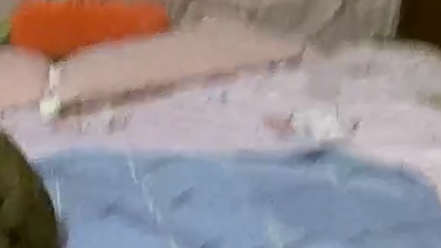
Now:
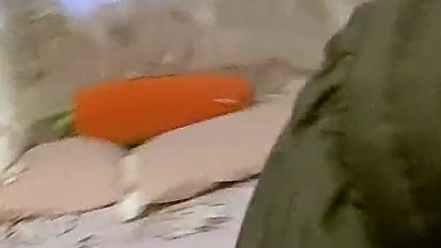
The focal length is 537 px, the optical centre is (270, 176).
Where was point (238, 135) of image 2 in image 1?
[152, 54]
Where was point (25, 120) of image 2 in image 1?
out of view
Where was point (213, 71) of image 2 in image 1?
out of view
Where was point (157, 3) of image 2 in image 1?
out of view
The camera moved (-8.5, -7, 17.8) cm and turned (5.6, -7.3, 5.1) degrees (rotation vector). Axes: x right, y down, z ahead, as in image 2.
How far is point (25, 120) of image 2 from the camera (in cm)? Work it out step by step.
Match in image 1: out of view, so can't triangulate
Estimated depth ≈ 144.5 cm
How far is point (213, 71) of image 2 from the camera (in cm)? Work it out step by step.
Match in image 1: out of view, so can't triangulate
Estimated depth ≈ 156.3 cm
